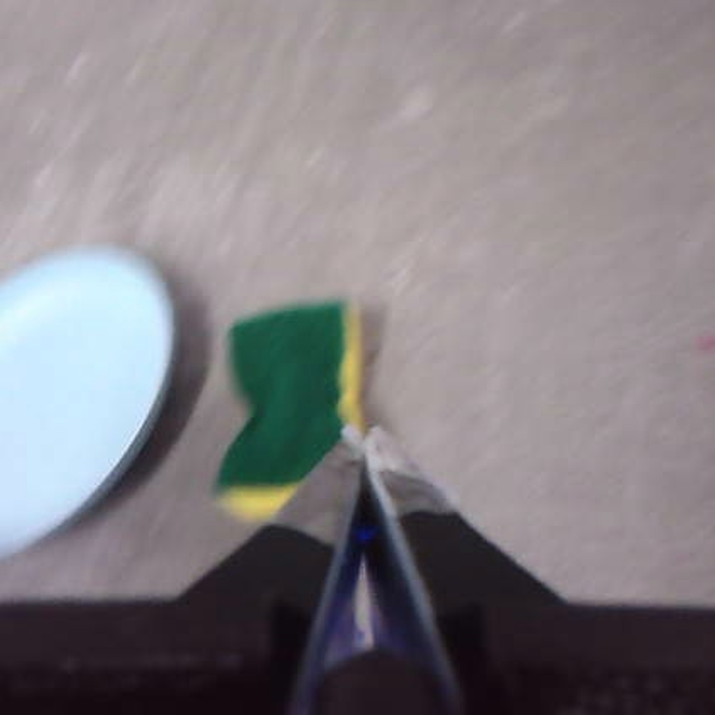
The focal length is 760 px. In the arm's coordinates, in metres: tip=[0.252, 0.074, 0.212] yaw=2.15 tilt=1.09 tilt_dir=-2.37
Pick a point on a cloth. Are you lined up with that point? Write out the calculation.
Cloth: at (293, 403)
Where the gripper would land, going straight down: (547, 704)
Error right in the picture ≈ -0.094 m
Error up in the picture ≈ 0.126 m
Picture right, in the arm's axes = (cos(yaw), sin(yaw)) = (cos(2.15), sin(2.15)) = (-0.547, 0.837)
Picture up, in the arm's axes = (-sin(yaw), cos(yaw)) = (-0.837, -0.547)
Move = error right × picture right + error up × picture up = -0.094 × (-0.547, 0.837) + 0.126 × (-0.837, -0.547) = (-0.054, -0.148) m
Target = tip + move = (0.252, 0.074) + (-0.054, -0.148) = (0.198, -0.074) m
Length of the move = √((-0.054)² + (-0.148)²) = 0.158 m
Lined up (within 0.02 m)? 0.158 ≥ 0.02, so no
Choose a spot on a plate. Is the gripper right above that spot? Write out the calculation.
Plate: at (27, 399)
Where the gripper would land, going straight down: (547, 704)
Error right in the picture ≈ -0.286 m
Error up in the picture ≈ 0.186 m
Picture right, in the arm's axes = (cos(yaw), sin(yaw)) = (cos(2.15), sin(2.15)) = (-0.547, 0.837)
Picture up, in the arm's axes = (-sin(yaw), cos(yaw)) = (-0.837, -0.547)
Move = error right × picture right + error up × picture up = -0.286 × (-0.547, 0.837) + 0.186 × (-0.837, -0.547) = (0.001, -0.341) m
Target = tip + move = (0.252, 0.074) + (0.001, -0.341) = (0.253, -0.267) m
Length of the move = √(0.001² + (-0.341)²) = 0.341 m
Lined up (within 0.02 m)? 0.341 ≥ 0.02, so no
